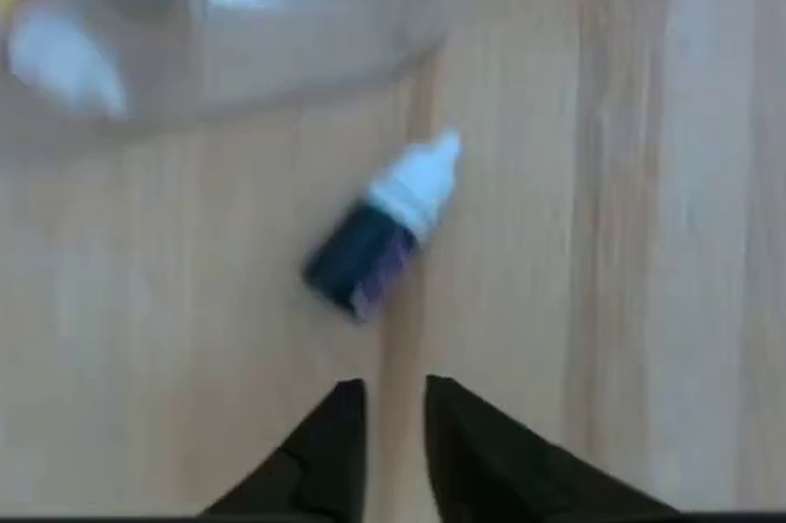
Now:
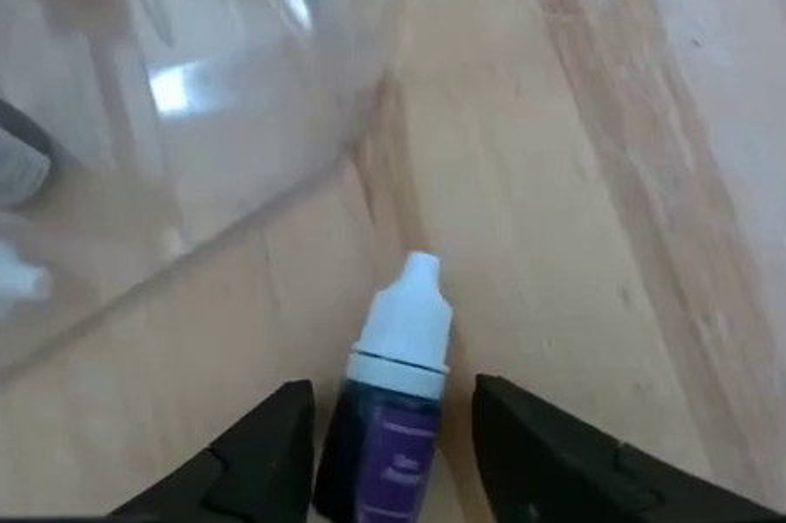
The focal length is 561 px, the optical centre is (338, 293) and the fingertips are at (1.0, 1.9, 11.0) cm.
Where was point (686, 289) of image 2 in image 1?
[601, 219]
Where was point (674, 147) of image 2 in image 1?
[636, 116]
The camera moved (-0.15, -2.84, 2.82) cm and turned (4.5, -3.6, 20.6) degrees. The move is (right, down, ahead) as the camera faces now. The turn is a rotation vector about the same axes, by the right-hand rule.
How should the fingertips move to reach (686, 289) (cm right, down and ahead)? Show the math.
In image 1: (601, 219)
Lens distortion: small
Corrected for the turn = (601, 219) rotated by (-4.5, 3.6, -20.6) degrees = (604, 166)
Disparity in y = 166 - 289 = -123 px
Pixels from centre = 166 - 293 = -127 px
Depth = (focal length · move down - pixels from centre · move ahead) / disparity = (561 · (-2.84) - (-127) · 2.82) / (-123) = (-1593.24 - (-358.14)) / (-123) = -1235.1 / (-123) = 10.0 cm
Right of the camera = (x - centre x) · depth / focal length = (686 - 338) · 10.0 / 561 = 6.2 cm
Down from the camera = (y - centre y) · depth / focal length = (289 - 293) · 10.0 / 561 = -0.1 cm
From the fingertips = (right, down, depth) - fingertips = (6.2, -0.1, 10.0) - (1.0, 1.9, 11.0) = (5.2, -2.0, -1.0) cm
Would closing now pinch that exact spot? no
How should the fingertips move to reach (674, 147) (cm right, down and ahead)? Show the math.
In image 1: (636, 116)
Lens distortion: small
Corrected for the turn = (636, 116) rotated by (-4.5, 3.6, -20.6) degrees = (598, 59)
Disparity in y = 59 - 147 = -88 px
Pixels from centre = 59 - 293 = -234 px
Depth = (focal length · move down - pixels from centre · move ahead) / disparity = (561 · (-2.84) - (-234) · 2.82) / (-88) = (-1593.24 - (-659.88)) / (-88) = -933.36 / (-88) = 10.6 cm
Right of the camera = (x - centre x) · depth / focal length = (674 - 338) · 10.6 / 561 = 6.3 cm
Down from the camera = (y - centre y) · depth / focal length = (147 - 293) · 10.6 / 561 = -2.8 cm
From the fingertips = (right, down, depth) - fingertips = (6.3, -2.8, 10.6) - (1.0, 1.9, 11.0) = (5.3, -4.7, -0.4) cm
Would closing now pinch that exact spot? no
